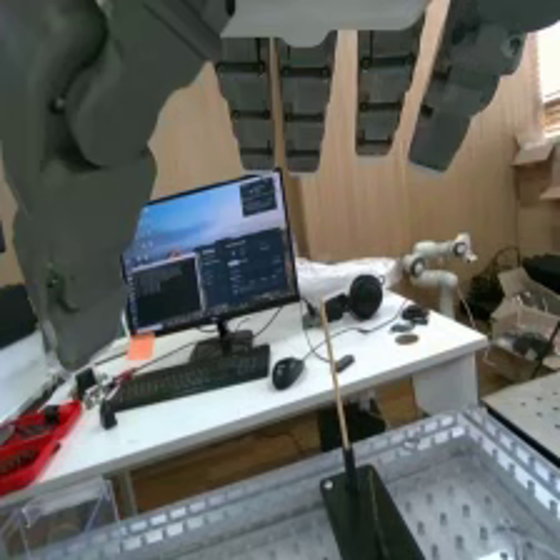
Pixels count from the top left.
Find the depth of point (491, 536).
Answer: 31.3 centimetres from the camera.
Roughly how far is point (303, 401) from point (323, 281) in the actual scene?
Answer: Roughly 45.1 centimetres.
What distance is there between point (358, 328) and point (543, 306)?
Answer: Roughly 209.4 centimetres in a straight line.
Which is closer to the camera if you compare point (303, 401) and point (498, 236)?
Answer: Point (303, 401) is nearer.
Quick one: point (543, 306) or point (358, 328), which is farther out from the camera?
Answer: Point (543, 306) is more distant.
